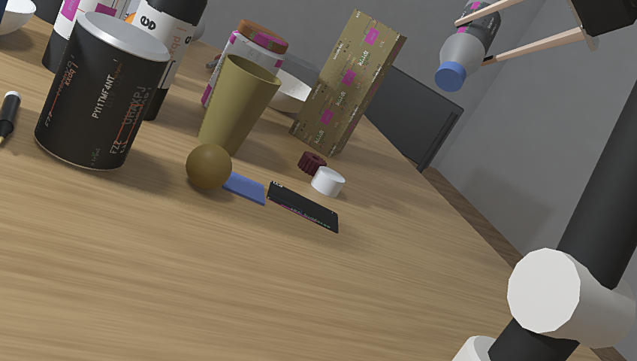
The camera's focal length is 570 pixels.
The camera depth at point (83, 224) is 39.2cm.
Checking the gear seen at (310, 163) against the cup seen at (236, 102), the farther from the camera turns out to be the gear.
The estimated depth of the cylinder seen at (327, 181) from the camera is 68.3cm.
